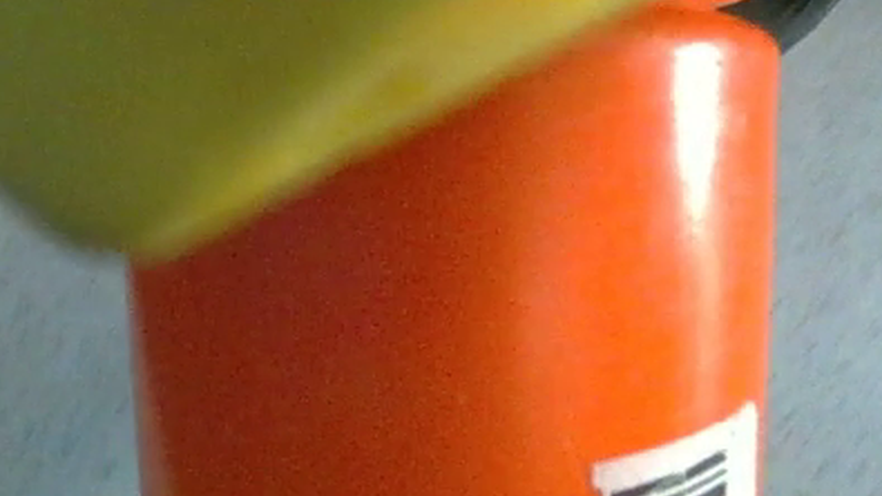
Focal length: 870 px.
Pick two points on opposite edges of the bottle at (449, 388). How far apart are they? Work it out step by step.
Physical span: about 4.3 cm
Edges: (141, 388), (764, 388)
Apparent span = 764 - 141 = 623 px
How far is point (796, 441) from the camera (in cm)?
29.3
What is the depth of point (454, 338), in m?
0.050
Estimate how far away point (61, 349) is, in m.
0.346
